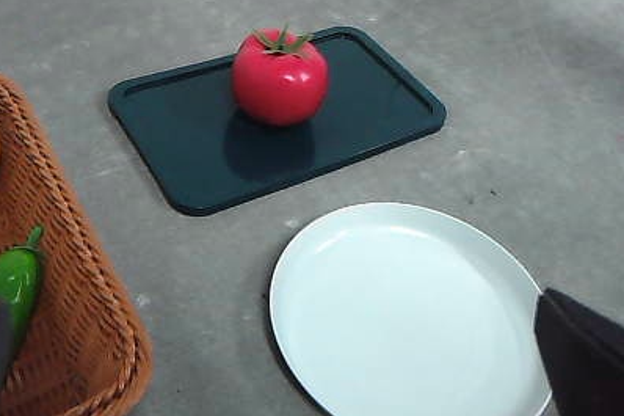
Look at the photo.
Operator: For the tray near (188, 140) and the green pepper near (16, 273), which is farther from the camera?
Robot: It's the tray.
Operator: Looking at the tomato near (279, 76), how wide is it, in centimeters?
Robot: roughly 7.9cm
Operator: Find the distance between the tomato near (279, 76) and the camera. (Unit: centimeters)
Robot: Somewhere near 55.5cm.
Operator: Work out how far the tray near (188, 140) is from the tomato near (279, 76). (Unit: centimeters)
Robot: My estimate is 9.2cm.
